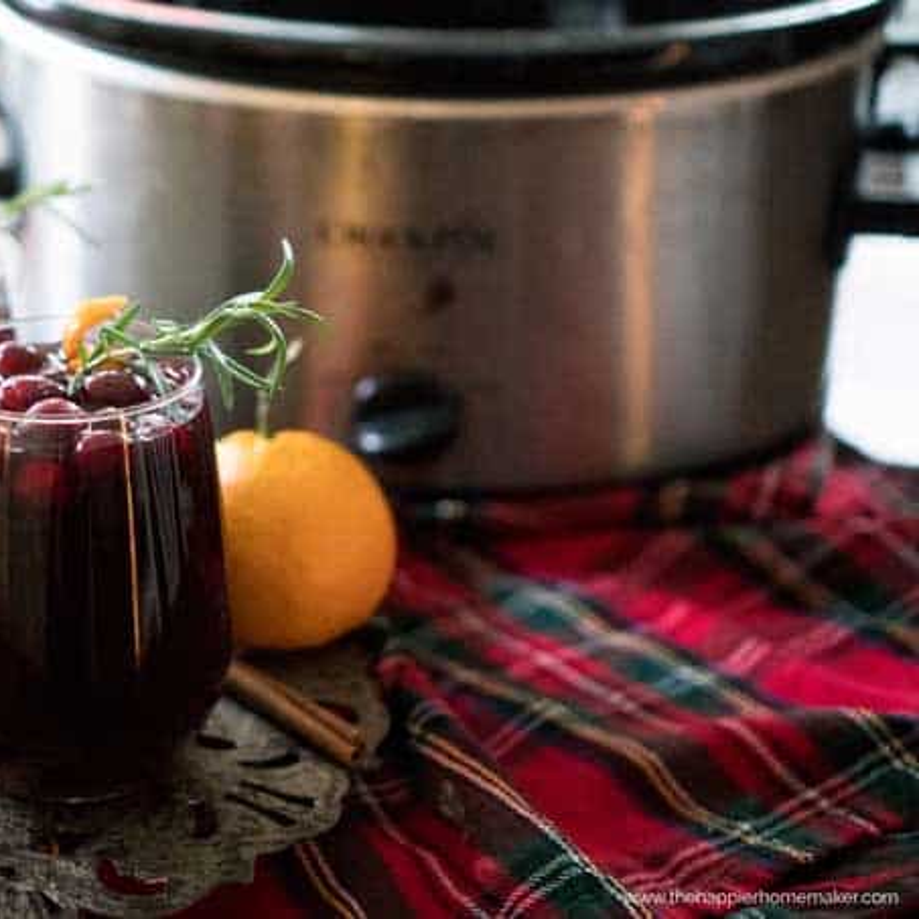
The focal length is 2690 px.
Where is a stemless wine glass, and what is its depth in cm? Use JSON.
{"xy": [65, 575], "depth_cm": 66.6}
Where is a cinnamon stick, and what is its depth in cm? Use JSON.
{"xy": [295, 713], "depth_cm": 73.7}
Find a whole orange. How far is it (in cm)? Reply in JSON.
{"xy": [301, 538], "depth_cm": 75.3}
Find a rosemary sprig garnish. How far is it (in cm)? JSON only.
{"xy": [209, 339], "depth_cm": 68.6}
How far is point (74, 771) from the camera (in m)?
0.694
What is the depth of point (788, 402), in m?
0.901
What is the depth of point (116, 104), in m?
0.847
